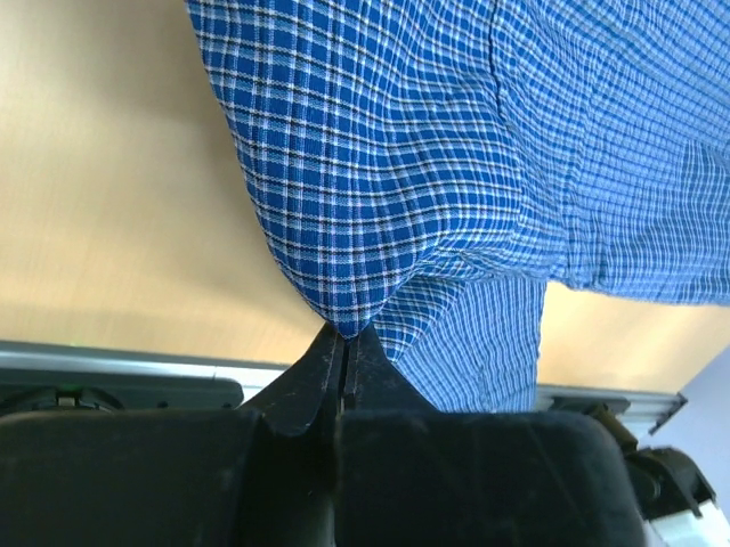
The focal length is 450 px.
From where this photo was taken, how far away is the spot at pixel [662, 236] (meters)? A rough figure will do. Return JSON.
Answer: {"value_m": 0.33}
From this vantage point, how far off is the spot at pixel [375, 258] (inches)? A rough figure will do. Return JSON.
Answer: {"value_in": 6}
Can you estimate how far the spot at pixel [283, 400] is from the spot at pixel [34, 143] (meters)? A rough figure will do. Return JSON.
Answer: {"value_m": 0.16}
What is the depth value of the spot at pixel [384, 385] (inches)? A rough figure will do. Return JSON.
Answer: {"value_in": 3}
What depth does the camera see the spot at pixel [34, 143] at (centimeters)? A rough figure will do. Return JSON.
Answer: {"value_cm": 17}
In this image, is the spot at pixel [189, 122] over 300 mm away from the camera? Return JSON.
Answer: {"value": false}
